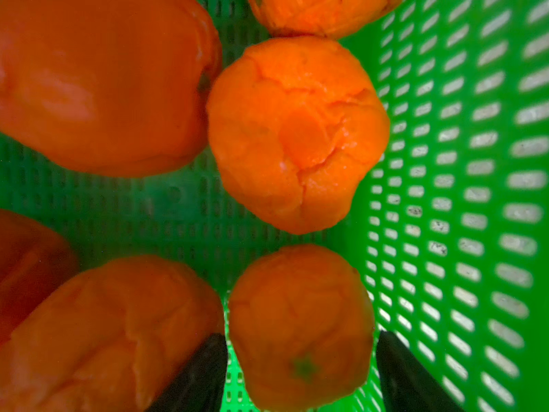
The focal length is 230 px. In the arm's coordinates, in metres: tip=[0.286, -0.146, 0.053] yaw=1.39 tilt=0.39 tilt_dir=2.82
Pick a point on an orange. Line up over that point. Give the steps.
Orange: at (302, 328)
Where the gripper would land: (302, 338)
Error right in the image ≈ -0.001 m
Error up in the image ≈ 0.010 m
Image right, in the arm's axes = (cos(yaw), sin(yaw)) = (cos(1.39), sin(1.39)) = (0.180, 0.984)
Image up, in the arm's axes = (-sin(yaw), cos(yaw)) = (-0.984, 0.180)
Move = error right × image right + error up × image up = -0.001 × (0.180, 0.984) + 0.010 × (-0.984, 0.180) = (-0.010, 0.001) m
Goal = tip + move = (0.286, -0.146) + (-0.010, 0.001) = (0.276, -0.145) m
Distance to move = √((-0.010)² + 0.001²) = 0.010 m
Already lined up (within 0.02 m)? 0.010 < 0.02, so yes
